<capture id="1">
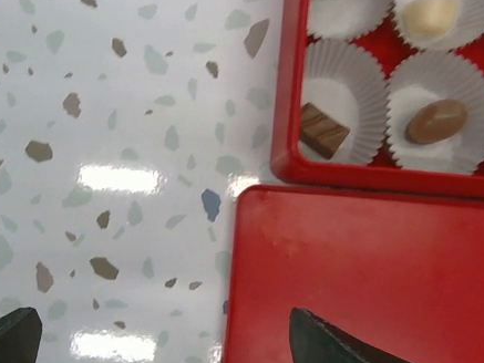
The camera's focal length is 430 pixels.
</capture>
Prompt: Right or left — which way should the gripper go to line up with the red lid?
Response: Right

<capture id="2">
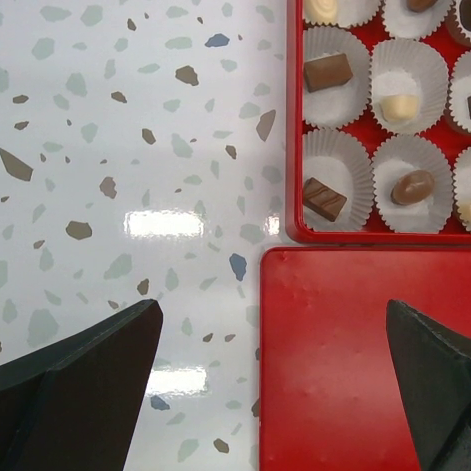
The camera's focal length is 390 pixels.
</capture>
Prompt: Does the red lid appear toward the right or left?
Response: Right

